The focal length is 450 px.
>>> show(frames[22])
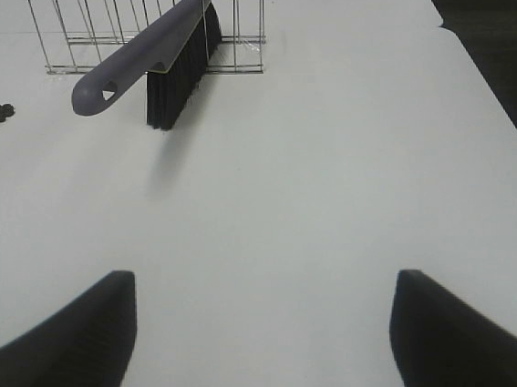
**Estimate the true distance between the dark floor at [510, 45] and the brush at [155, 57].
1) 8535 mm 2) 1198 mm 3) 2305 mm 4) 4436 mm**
3)

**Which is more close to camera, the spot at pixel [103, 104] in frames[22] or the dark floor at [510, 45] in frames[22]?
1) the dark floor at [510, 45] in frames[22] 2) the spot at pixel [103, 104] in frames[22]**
2)

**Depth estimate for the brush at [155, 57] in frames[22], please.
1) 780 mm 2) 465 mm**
2)

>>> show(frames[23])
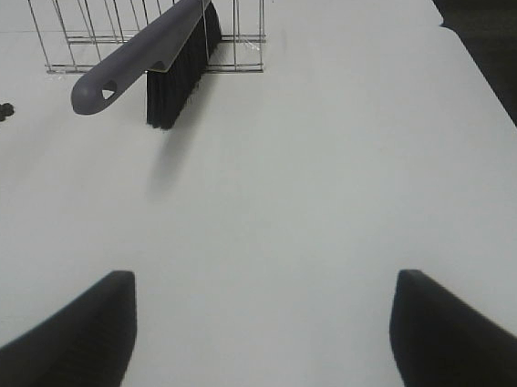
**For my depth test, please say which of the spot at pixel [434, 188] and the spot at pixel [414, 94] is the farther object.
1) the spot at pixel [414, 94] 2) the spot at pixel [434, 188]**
1)

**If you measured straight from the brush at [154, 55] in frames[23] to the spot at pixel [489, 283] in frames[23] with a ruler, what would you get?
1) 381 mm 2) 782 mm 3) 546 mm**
1)

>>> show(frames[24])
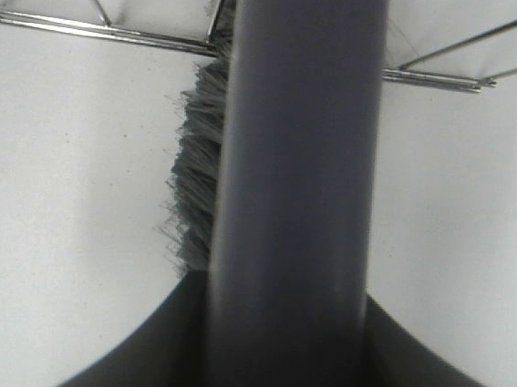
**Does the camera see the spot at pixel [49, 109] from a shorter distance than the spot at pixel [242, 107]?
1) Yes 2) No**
2)

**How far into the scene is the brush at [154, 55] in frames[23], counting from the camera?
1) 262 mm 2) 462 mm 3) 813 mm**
2)

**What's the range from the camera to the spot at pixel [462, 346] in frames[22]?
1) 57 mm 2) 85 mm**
2)

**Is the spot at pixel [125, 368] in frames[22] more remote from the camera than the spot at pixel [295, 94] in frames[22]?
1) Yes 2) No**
2)

